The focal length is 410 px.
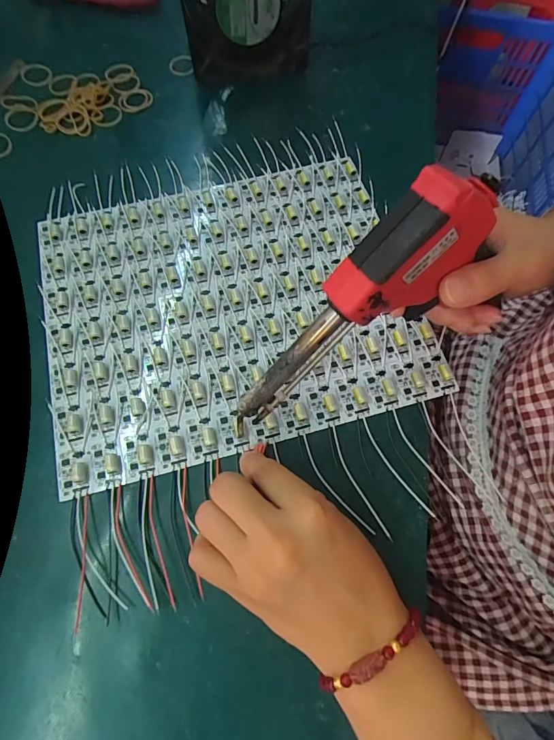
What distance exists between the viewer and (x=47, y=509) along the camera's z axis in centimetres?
27.3

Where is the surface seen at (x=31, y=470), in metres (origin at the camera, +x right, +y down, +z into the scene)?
(-0.170, 0.070, 0.282)

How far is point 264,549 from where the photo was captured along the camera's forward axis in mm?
199

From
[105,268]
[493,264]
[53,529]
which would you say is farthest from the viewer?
[105,268]

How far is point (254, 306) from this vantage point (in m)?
0.328

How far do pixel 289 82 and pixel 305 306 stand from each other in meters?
0.268

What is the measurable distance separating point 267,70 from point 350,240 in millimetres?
223

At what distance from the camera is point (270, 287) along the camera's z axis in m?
0.335

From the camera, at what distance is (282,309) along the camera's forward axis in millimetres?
325

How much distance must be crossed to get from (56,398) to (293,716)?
9.99 inches

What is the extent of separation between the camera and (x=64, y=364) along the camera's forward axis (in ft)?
1.014

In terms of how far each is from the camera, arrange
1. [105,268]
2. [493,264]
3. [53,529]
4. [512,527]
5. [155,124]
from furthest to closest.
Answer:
[155,124] → [105,268] → [512,527] → [53,529] → [493,264]

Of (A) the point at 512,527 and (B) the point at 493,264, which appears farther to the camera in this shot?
(A) the point at 512,527

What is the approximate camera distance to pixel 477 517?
33.3cm

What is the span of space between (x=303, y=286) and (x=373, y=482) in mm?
162

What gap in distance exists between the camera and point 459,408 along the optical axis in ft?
1.148

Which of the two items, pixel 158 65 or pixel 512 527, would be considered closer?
pixel 512 527

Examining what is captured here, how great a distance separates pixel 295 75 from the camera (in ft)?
1.395

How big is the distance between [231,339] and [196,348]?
0.028 m

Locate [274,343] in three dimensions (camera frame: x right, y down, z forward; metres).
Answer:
(-0.002, -0.020, 0.316)

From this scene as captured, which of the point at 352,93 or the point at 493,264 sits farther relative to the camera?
the point at 352,93

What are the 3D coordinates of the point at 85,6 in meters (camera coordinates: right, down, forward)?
(-0.217, -0.411, 0.461)

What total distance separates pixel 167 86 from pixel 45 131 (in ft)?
0.429
